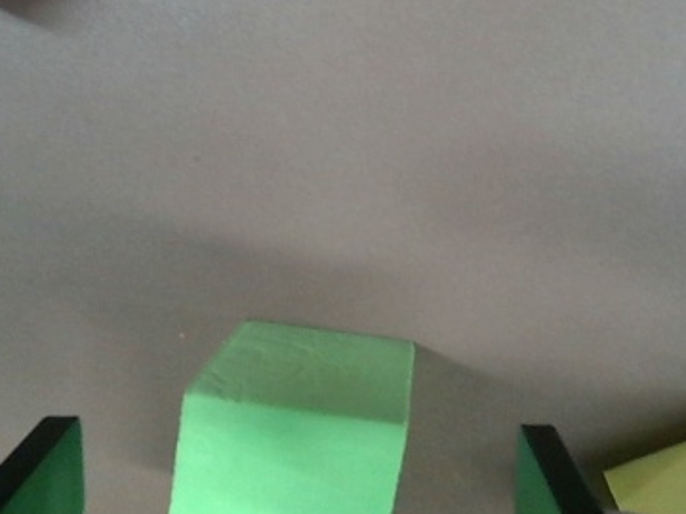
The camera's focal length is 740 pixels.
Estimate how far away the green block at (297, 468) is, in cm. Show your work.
Physical span ≈ 5.8 cm
Endpoints: (177, 449), (395, 485)
Span in the image = √((395 − 177)² + (485 − 449)²) = 221 px
Depth = focal length × physical span / span in the image = 740 × 5.8 / 221 = 19.4 cm
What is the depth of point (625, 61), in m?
0.22
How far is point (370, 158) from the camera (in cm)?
23.7
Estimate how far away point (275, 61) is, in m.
0.24
